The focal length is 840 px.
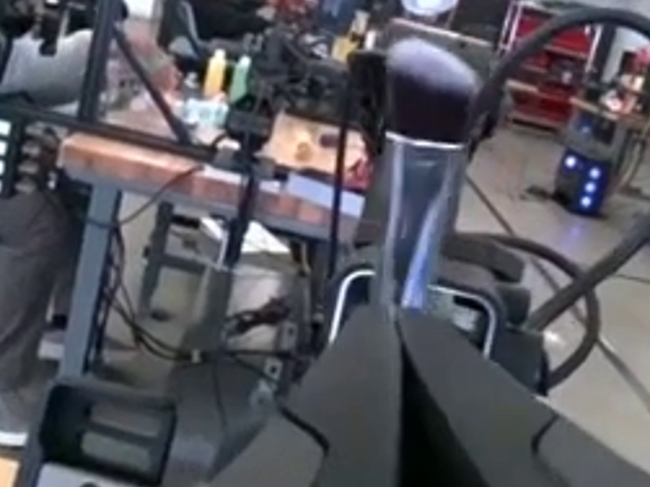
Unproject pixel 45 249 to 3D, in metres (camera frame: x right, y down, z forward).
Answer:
(-0.674, 0.014, 2.022)

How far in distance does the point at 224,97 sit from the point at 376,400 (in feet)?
6.125

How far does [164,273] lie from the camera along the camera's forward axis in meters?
3.002

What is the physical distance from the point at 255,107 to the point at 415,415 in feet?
5.184

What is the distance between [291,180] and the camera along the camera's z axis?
1708 mm

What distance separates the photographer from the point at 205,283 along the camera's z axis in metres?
2.876

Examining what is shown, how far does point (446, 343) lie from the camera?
0.093 m

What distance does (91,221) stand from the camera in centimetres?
172.2

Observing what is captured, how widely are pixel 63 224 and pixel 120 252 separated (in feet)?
0.926

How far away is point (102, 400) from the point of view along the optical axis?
0.269 meters

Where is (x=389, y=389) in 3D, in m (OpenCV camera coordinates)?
(0.006, 0.014, 0.081)

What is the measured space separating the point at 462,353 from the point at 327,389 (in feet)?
0.058

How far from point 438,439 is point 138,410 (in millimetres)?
210

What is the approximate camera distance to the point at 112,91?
2.049m

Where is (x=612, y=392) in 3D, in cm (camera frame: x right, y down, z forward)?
(113.7, 58.6, 336.5)

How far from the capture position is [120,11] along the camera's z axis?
1887mm

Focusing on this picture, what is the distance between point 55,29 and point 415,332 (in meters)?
2.081

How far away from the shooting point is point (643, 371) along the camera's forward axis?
3630 millimetres
